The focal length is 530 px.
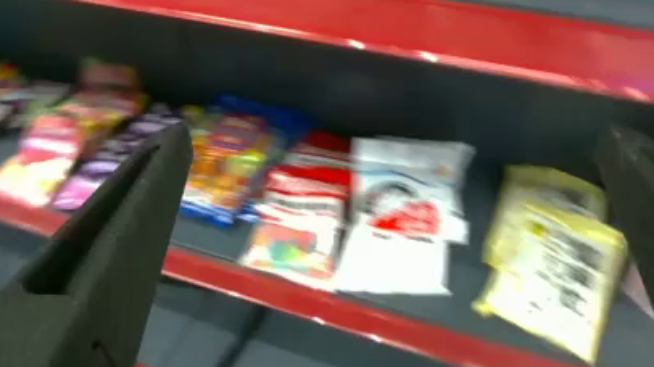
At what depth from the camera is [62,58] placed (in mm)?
1044

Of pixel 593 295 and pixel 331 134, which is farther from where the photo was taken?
pixel 331 134

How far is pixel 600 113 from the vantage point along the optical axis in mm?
704

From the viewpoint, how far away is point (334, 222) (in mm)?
713

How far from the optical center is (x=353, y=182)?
0.750 metres

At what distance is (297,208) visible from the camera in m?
0.735

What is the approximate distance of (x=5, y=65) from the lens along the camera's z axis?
110.1cm

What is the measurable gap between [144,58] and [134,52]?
2.0 centimetres

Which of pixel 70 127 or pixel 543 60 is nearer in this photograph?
pixel 543 60

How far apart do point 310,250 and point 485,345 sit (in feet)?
0.805

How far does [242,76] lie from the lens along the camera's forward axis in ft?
2.943

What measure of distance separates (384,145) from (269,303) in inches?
10.69

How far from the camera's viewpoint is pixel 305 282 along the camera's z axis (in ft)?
2.257

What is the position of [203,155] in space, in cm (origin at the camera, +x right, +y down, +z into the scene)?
(-18.4, -4.3, 81.7)

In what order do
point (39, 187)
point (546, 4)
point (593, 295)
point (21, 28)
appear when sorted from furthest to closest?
point (21, 28), point (39, 187), point (593, 295), point (546, 4)

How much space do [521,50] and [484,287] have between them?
412 mm

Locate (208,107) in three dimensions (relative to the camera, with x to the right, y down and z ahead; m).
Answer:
(-0.211, -0.139, 0.975)

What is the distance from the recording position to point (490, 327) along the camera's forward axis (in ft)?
2.094

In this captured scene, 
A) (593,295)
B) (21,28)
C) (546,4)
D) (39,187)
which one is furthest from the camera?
(21,28)

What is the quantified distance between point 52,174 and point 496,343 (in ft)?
2.266

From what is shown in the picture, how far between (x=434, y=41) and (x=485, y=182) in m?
0.478

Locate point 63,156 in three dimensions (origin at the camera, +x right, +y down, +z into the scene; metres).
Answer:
(-0.410, -0.042, 0.855)

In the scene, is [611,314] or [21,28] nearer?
[611,314]
